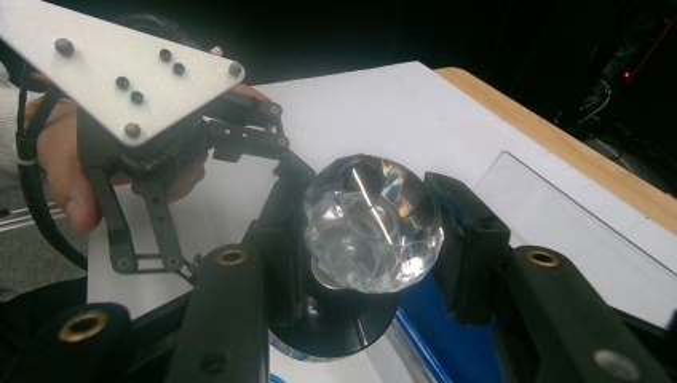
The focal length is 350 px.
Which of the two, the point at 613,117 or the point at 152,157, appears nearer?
the point at 152,157

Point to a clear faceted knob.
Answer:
(371, 217)

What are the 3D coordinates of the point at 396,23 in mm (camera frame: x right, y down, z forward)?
(196, -560, 1151)

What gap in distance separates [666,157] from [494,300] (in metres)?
2.004

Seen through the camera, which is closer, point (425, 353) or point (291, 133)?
point (425, 353)

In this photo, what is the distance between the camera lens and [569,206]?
0.228 m

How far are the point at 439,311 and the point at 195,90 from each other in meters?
0.208

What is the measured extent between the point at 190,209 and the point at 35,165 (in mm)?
120

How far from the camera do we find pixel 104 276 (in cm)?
25.8

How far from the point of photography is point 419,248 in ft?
0.262

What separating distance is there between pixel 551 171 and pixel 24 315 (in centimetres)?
55.8

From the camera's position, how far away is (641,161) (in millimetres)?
1607

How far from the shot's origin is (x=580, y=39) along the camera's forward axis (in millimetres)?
1230

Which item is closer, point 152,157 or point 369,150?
point 152,157

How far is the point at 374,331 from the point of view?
0.326ft

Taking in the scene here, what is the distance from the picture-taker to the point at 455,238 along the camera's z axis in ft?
0.264

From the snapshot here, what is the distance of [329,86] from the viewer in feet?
1.656

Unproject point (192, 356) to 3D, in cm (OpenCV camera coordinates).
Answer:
(-2.0, 2.3, 4.7)
